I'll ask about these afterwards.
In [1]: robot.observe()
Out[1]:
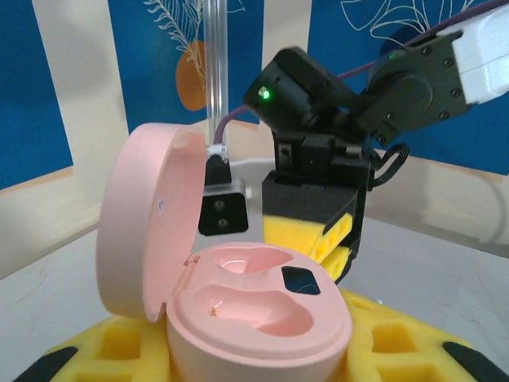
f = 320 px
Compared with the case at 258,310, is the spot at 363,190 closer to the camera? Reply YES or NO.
NO
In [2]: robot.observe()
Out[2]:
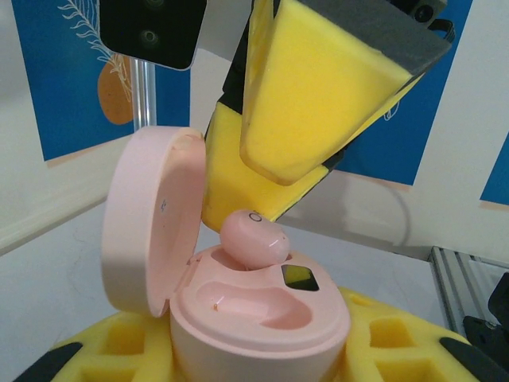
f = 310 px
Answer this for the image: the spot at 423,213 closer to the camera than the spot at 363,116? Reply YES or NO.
NO
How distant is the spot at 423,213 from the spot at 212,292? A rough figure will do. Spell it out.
Six hundred ninety-seven millimetres
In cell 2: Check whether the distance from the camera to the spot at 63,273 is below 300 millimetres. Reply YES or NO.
NO
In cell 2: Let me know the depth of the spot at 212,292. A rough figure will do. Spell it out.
Sixty-seven millimetres
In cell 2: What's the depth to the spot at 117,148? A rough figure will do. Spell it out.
Seven hundred fifty-five millimetres
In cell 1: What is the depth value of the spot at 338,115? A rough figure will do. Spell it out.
Two hundred eighty-five millimetres
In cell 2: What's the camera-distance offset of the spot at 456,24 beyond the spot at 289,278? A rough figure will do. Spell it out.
Four hundred fifty-one millimetres
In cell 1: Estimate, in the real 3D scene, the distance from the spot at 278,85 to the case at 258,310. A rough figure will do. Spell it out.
Two hundred thirty-six millimetres
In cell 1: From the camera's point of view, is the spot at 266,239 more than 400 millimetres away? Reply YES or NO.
NO
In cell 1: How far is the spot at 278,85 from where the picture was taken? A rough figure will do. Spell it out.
Two hundred seventy-two millimetres
